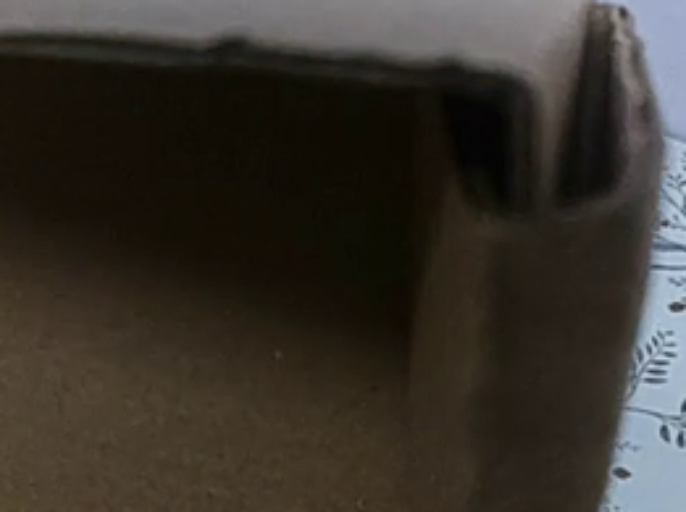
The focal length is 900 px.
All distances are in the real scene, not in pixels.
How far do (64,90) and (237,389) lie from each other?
1.68 inches

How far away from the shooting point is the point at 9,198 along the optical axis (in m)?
0.11

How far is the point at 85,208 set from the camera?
0.350 ft

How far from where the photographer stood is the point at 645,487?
1.068 ft

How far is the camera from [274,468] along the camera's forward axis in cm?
11.5

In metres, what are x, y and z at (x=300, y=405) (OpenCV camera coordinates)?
(-0.005, 0.019, 0.111)

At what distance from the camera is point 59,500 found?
0.420 ft

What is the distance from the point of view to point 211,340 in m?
0.11

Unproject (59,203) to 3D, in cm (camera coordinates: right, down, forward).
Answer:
(-3.5, -0.6, 10.7)

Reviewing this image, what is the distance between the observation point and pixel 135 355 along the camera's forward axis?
0.373ft

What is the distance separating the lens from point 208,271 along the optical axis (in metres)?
0.11

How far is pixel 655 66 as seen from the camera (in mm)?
523

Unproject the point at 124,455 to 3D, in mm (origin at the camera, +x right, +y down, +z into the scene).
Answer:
(-31, 28, 121)
